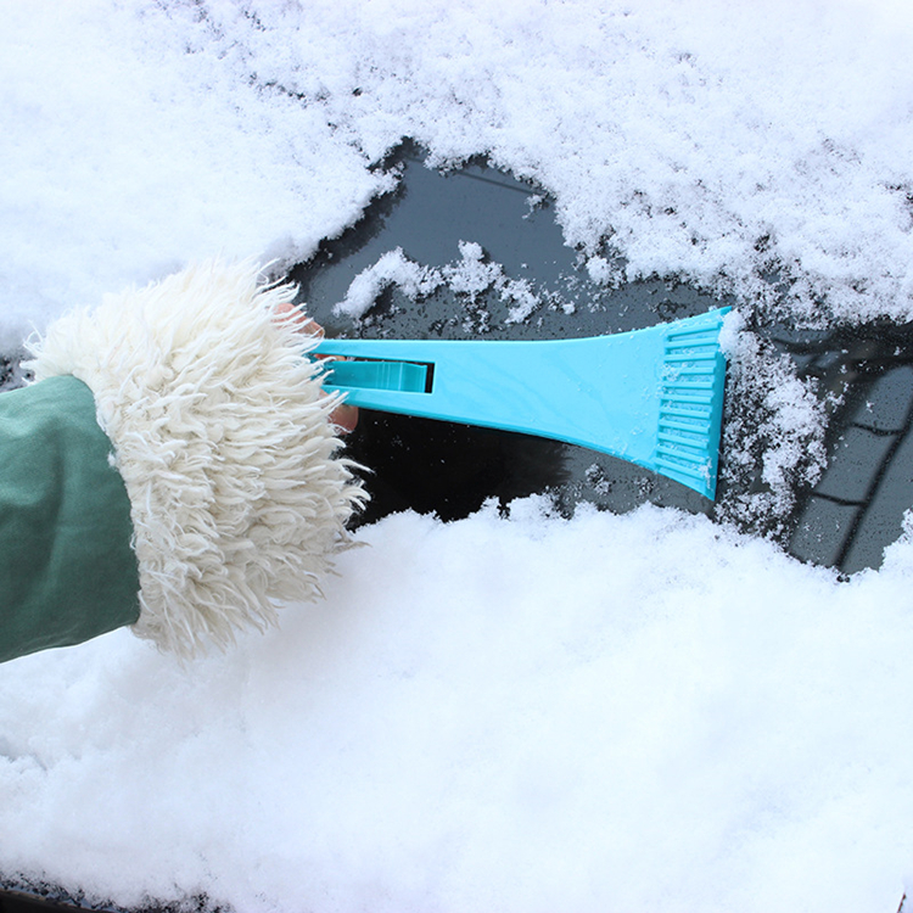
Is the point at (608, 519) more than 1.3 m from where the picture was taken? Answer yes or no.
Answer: No
